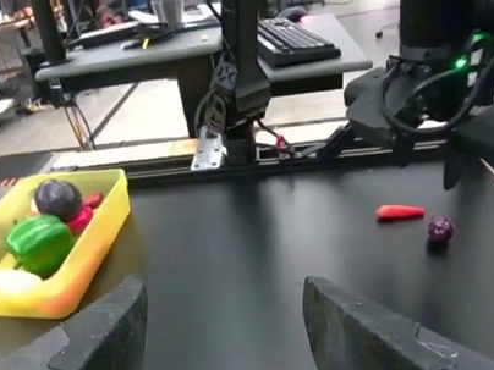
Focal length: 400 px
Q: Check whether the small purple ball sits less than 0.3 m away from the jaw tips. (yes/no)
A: No
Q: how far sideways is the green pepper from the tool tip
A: 0.202 m left
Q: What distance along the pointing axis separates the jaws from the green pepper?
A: Approximately 0.361 m
